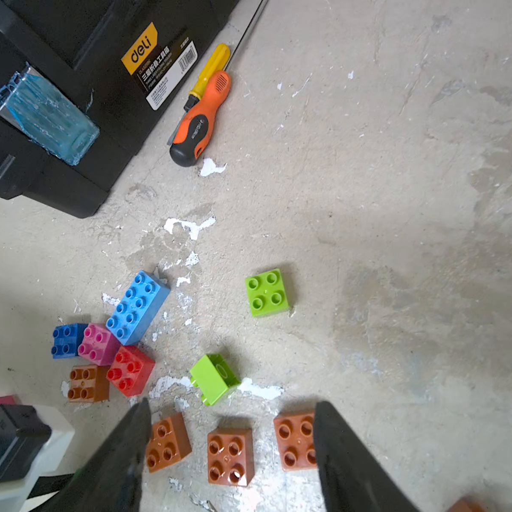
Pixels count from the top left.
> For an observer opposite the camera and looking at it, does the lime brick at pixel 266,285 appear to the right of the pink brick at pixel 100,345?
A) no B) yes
A) no
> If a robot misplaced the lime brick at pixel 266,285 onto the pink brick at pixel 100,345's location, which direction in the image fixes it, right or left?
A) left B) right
B) right
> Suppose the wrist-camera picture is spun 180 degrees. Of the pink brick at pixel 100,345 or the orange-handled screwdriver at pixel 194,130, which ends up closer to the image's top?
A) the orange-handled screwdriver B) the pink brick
B) the pink brick
